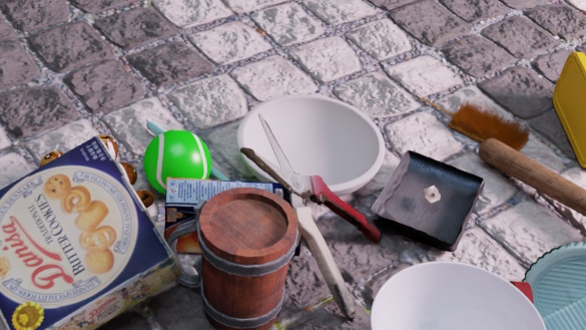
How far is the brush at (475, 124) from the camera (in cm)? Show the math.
Edges: (421, 100), (528, 140)
Actual span across the view ≈ 12.8 cm
Span in the image = √((528 − 421)² + (140 − 100)²) = 114 px
Focal length ≈ 920 px
Distance = focal length × actual span ÷ span in the image = 920 × 12.8 ÷ 114 = 103.3 cm
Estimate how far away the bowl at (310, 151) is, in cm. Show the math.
Edges: (260, 103), (366, 184)
Actual span across the view ≈ 13.6 cm
Span in the image = √((366 − 260)² + (184 − 103)²) = 133 px
Distance = focal length × actual span ÷ span in the image = 920 × 13.6 ÷ 133 = 94.1 cm
